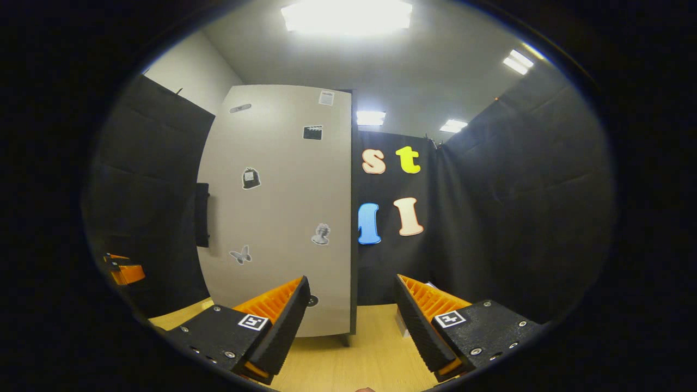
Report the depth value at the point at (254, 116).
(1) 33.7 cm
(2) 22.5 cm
(1) 33.7 cm
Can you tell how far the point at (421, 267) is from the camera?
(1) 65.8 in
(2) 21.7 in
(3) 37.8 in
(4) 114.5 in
(3) 37.8 in
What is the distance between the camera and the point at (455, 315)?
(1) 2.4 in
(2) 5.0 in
(1) 2.4 in
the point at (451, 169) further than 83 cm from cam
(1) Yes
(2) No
(1) Yes
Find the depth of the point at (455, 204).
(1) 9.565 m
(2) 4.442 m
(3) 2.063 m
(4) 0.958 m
(4) 0.958 m
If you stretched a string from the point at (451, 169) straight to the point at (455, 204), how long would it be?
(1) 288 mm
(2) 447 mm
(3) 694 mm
(1) 288 mm
